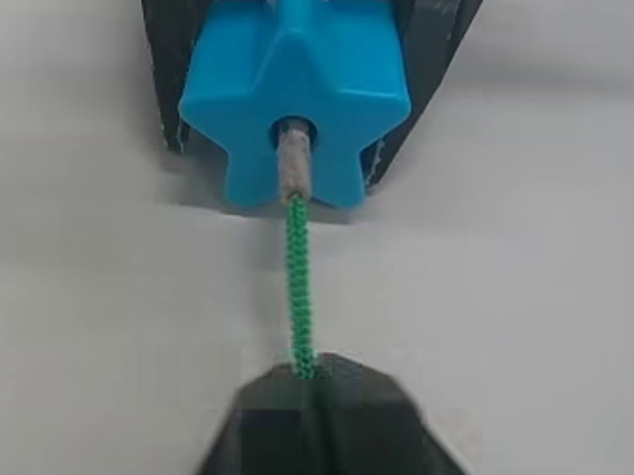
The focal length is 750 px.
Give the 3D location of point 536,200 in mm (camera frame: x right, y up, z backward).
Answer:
(37, 6, -134)

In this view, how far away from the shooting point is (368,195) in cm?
12.9

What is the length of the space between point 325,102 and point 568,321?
5.0 centimetres

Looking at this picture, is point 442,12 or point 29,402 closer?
point 29,402

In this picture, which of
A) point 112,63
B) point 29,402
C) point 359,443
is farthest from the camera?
point 112,63

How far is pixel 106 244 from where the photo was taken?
4.50 inches

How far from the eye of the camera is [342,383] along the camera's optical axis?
0.288ft

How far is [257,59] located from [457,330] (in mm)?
49

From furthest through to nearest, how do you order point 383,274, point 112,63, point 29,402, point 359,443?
point 112,63 > point 383,274 > point 29,402 > point 359,443

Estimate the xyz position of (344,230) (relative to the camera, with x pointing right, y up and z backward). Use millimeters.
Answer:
(4, 1, -123)

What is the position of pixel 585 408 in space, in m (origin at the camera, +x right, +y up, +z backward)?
(0.038, -0.024, -0.107)

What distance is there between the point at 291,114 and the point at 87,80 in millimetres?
50

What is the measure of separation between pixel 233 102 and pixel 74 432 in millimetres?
51

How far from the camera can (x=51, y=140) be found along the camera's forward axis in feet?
0.42

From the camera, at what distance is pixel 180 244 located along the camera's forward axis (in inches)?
4.58

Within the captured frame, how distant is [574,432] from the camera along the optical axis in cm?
10.4

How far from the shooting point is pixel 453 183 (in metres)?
0.13

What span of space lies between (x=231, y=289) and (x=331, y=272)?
16mm

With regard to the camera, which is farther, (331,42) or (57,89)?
(57,89)

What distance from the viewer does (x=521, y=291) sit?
0.392ft

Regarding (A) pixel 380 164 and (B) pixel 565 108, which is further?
(B) pixel 565 108

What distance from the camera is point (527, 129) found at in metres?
0.15

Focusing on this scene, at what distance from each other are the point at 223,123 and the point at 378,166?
2.8 cm
